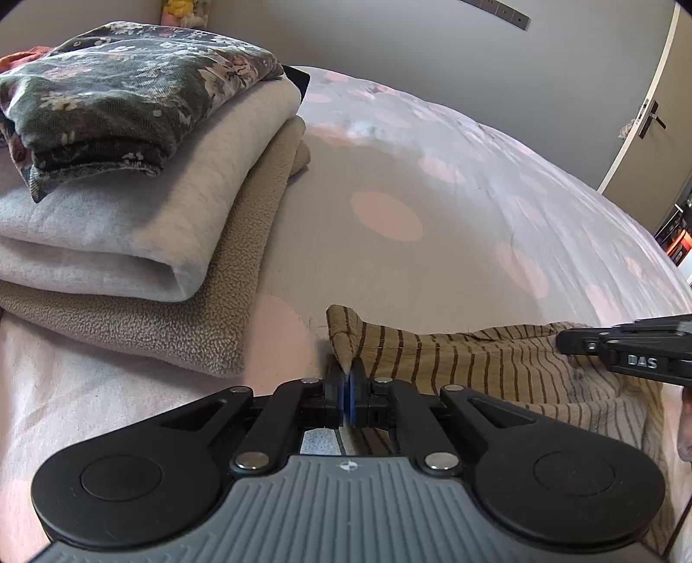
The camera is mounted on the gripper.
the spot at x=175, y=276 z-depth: 10.7 centimeters.
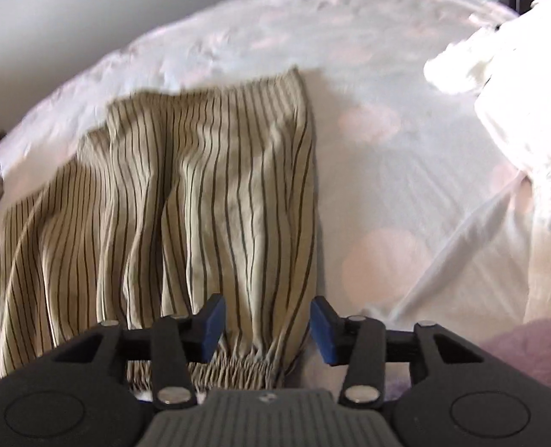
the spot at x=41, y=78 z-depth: 141.6 centimeters.
